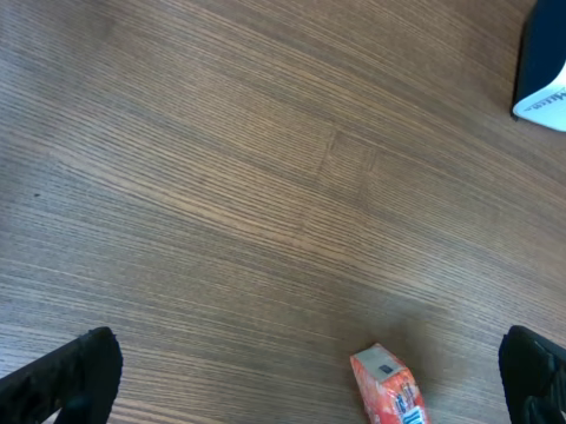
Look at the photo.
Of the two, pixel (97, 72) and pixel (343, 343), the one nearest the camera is pixel (97, 72).
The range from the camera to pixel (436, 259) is 0.310 m.
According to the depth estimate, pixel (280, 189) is 0.276 m from the camera.
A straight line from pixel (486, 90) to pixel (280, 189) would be 0.214 m long.
